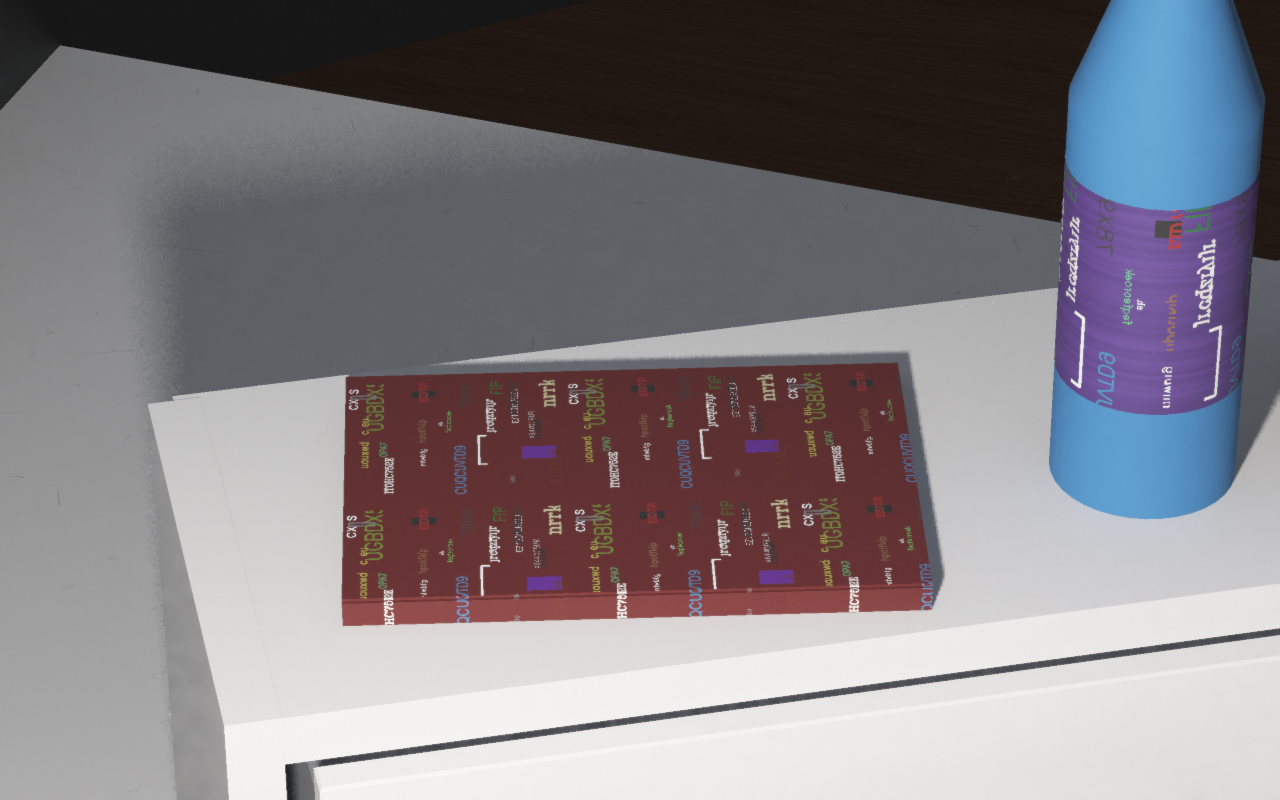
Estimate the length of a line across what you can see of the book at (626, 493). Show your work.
True span ≈ 18.2 cm
Edges: (343, 501), (916, 486)
Apparent span = √((916 - 343)² + (501 - 486)²) = 573 px
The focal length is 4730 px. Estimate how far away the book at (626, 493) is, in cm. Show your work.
Depth = focal length · true span / apparent span = 4730 · 18.2 / 573 = 150.2 cm
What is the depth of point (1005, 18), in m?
3.694
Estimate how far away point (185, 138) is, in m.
2.269
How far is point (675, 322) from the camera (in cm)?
213.3
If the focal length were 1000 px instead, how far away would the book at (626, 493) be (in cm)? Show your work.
Depth = focal length · true span / apparent span = 1000 · 18.2 / 573 = 31.8 cm
